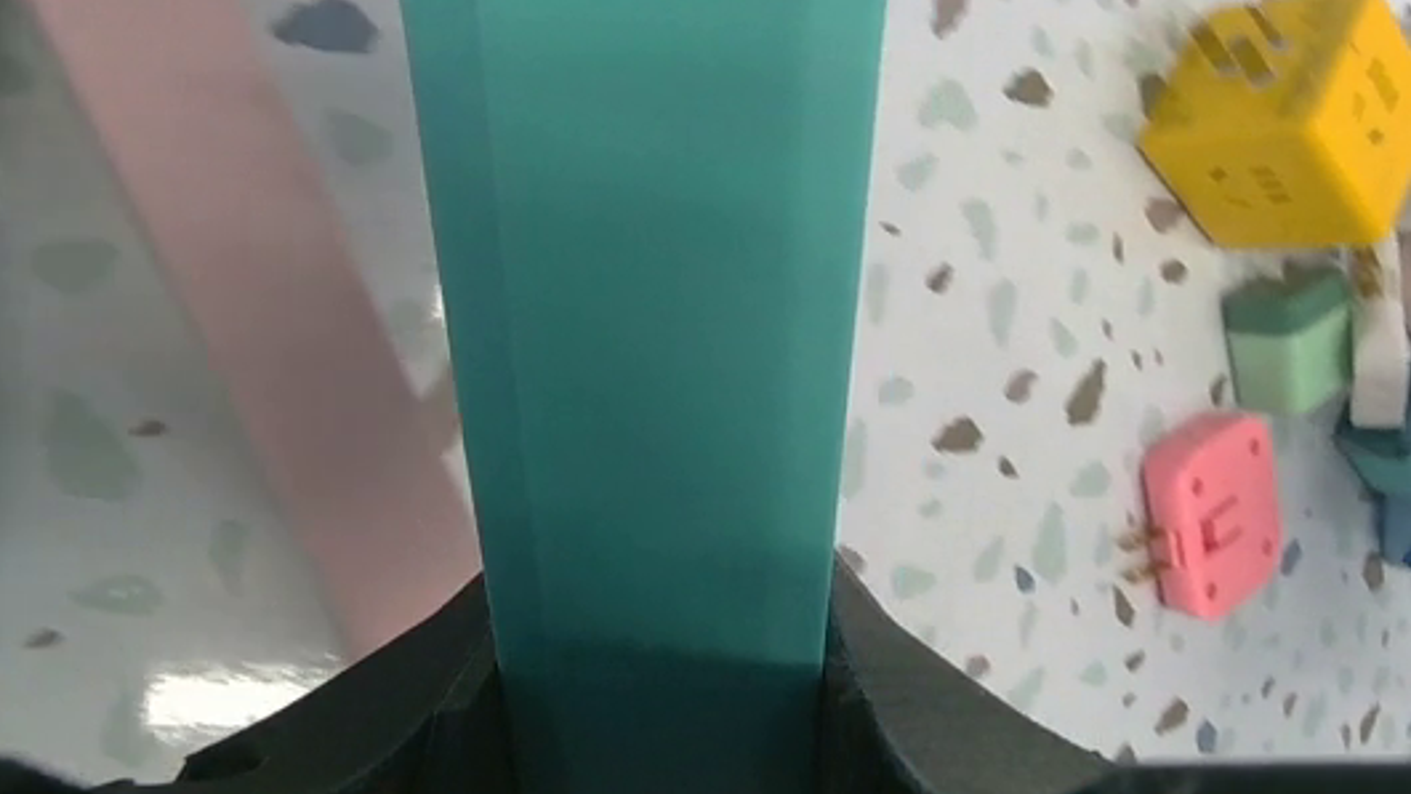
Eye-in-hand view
Which way should the gripper drift, left or right, to steer clear of the teal cube at (1396,462)?
(1) right (2) left
2
Does the right half of the photo contain more or less of the teal cube at (1396,462) than the left half?
(1) less (2) more
2
Should someone behind the camera, looking the same way, grab the green cube at (1289,323) with their left or right hand if they want to reach across their body?
(1) left (2) right
1
